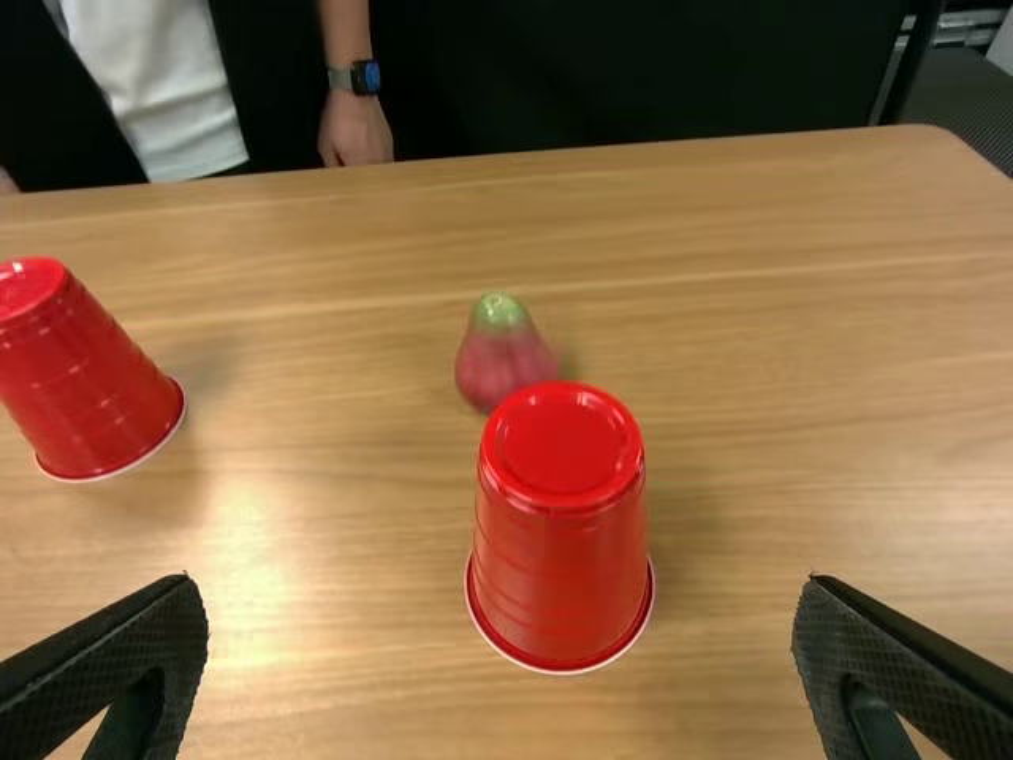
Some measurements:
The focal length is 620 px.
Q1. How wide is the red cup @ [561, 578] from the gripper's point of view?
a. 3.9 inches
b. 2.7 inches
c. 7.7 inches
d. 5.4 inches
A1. b.

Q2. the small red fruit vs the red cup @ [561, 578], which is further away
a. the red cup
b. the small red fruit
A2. b.

